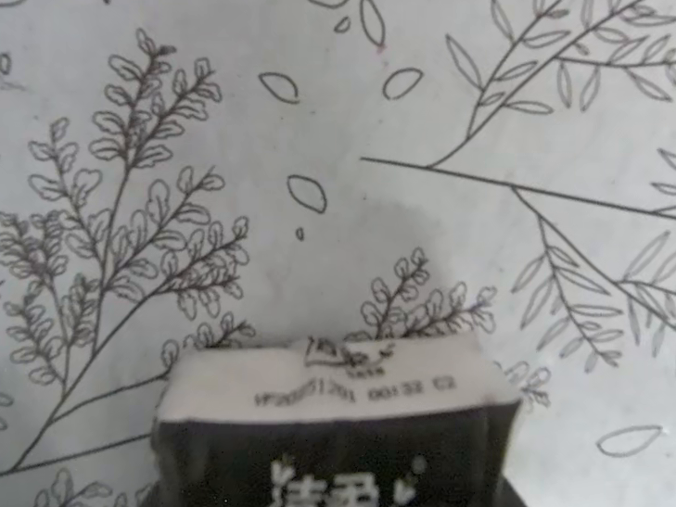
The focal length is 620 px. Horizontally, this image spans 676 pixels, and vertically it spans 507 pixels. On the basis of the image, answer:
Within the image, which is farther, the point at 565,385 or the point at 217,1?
the point at 565,385

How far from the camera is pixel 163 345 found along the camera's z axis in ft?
0.32

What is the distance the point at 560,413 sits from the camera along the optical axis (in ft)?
0.37

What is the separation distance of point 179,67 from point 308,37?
0.75 inches

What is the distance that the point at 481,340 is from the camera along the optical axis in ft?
0.35

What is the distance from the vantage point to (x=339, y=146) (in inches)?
3.67

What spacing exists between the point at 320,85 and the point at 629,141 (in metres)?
0.05

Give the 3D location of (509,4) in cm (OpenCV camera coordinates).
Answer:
(2.6, -3.5, 9.1)

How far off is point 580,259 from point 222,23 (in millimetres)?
67

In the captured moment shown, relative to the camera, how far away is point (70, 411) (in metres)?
0.10

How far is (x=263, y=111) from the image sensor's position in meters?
0.09

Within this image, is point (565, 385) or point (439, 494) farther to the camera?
point (565, 385)

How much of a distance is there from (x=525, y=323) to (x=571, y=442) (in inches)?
0.89

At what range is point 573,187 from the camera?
0.10 metres

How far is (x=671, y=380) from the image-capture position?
0.11 meters

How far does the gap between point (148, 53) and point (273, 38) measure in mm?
18

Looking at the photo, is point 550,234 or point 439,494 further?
point 550,234

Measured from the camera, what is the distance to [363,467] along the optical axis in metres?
0.08

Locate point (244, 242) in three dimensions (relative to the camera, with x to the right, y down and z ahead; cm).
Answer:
(-1.4, -0.2, 9.5)

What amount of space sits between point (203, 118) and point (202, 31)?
0.038ft

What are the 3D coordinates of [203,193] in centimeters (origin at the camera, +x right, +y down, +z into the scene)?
(-2.0, -0.9, 9.2)
